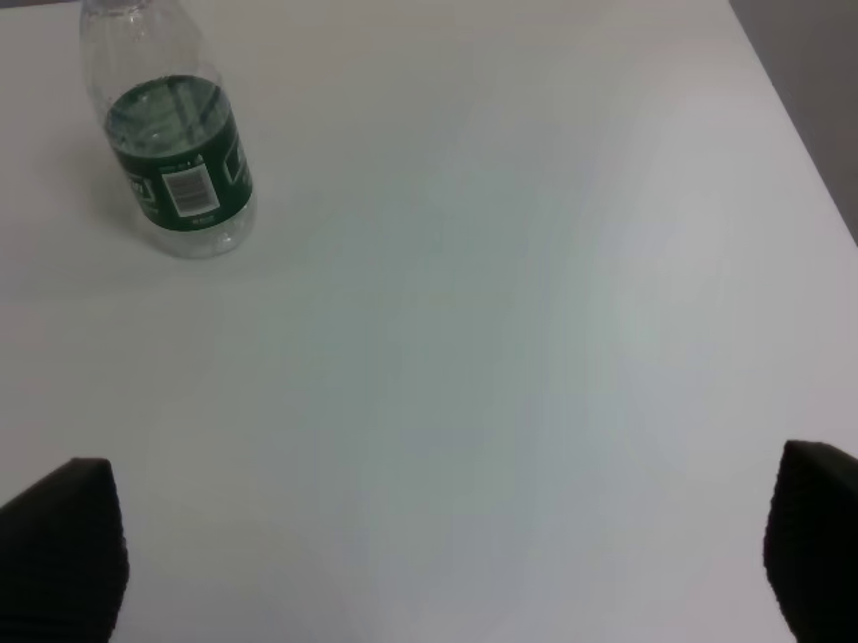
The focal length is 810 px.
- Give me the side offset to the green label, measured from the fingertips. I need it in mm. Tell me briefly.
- 119mm to the left or so.
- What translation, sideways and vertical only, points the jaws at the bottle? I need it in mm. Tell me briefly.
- Move the gripper 121mm to the left and 29mm up.
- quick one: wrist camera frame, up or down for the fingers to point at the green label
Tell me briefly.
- Shift up, then it points at the green label.
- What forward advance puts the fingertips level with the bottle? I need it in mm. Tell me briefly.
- 272mm along the approach axis.
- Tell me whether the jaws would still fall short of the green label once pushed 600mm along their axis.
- No.
